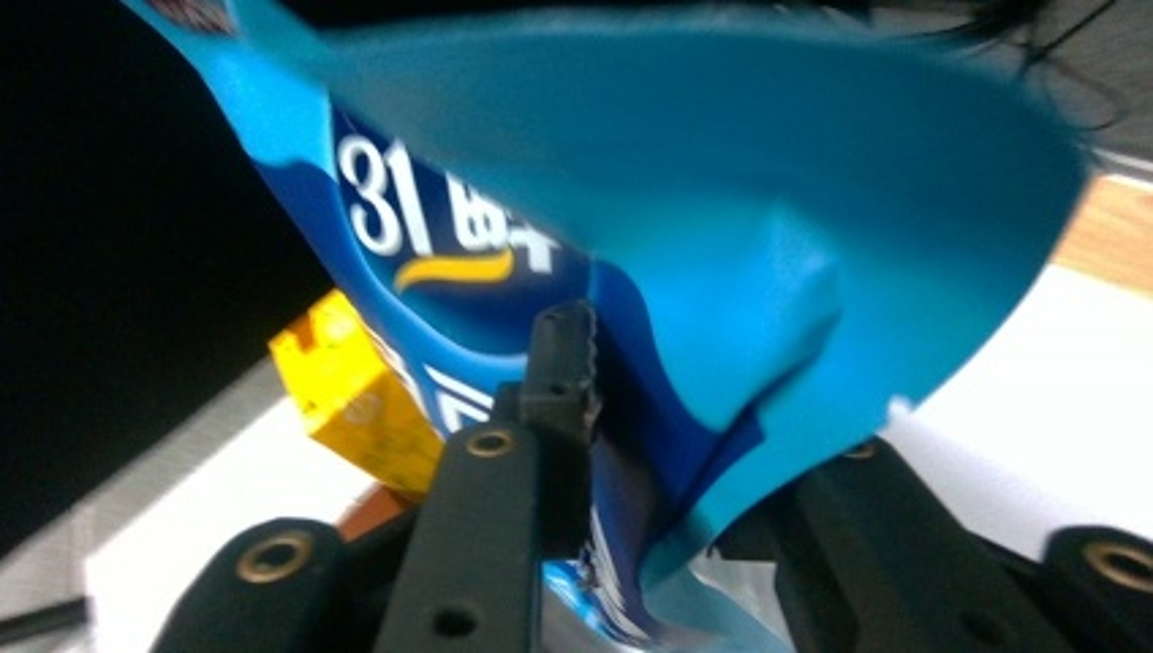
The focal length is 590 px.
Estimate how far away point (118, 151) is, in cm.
86.5
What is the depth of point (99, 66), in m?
0.796
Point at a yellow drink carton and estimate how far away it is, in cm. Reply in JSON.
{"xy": [352, 390], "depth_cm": 22.8}
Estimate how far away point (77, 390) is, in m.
1.033
